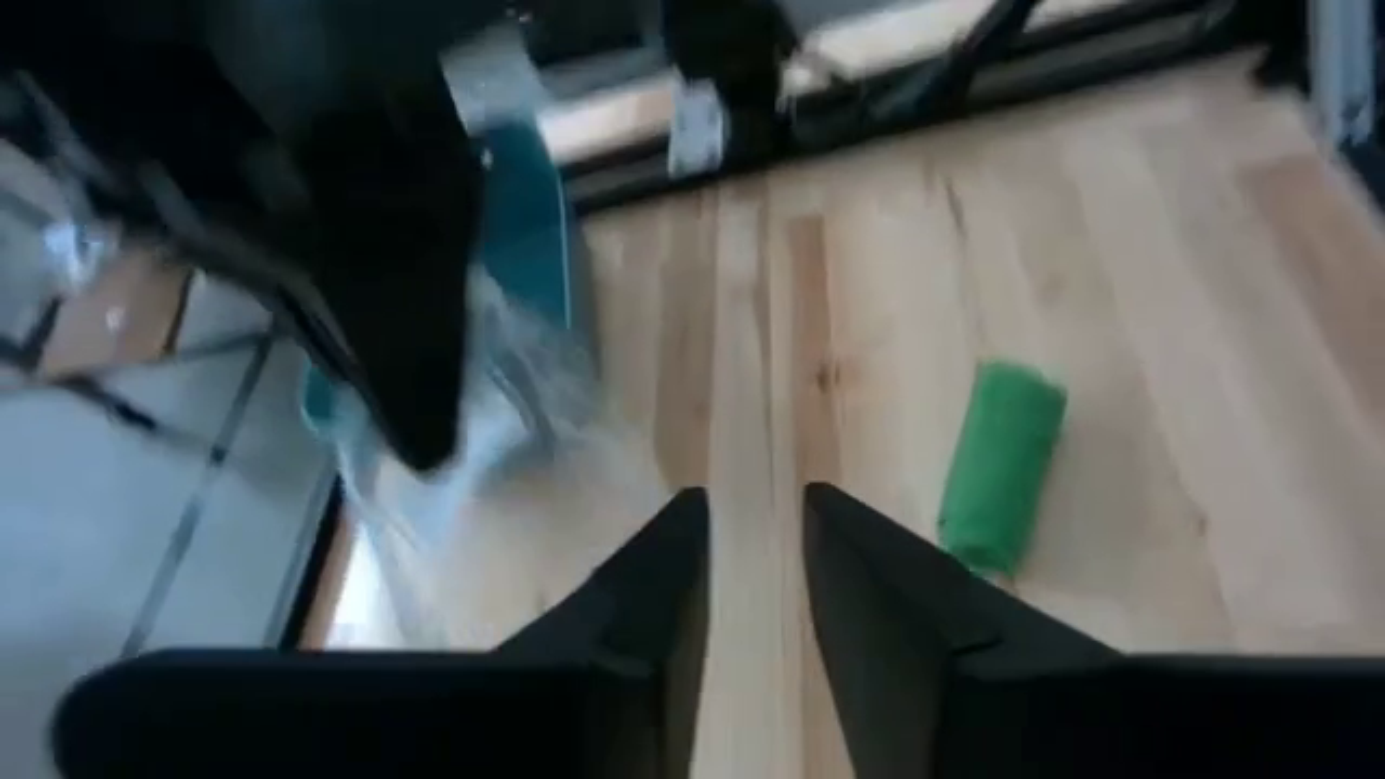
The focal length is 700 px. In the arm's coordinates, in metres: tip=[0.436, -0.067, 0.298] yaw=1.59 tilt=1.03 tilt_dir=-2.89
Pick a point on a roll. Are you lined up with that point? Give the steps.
Roll: at (1000, 464)
Where the gripper would land if it went straight down: below the picture
Gap right in the picture ≈ 0.061 m
Gap up in the picture ≈ 0.141 m
Picture right, in the arm's axes = (cos(yaw), sin(yaw)) = (cos(1.59), sin(1.59)) = (-0.019, 1.000)
Picture up, in the arm's axes = (-sin(yaw), cos(yaw)) = (-1.000, -0.019)
Move = gap right × picture right + gap up × picture up = 0.061 × (-0.019, 1.000) + 0.141 × (-1.000, -0.019) = (-0.142, 0.058) m
Target = tip + move = (0.436, -0.067) + (-0.142, 0.058) = (0.294, -0.009) m
Distance to move = √((-0.142)² + 0.058²) = 0.153 m
Lined up (within 0.02 m)? 0.153 ≥ 0.02, so no
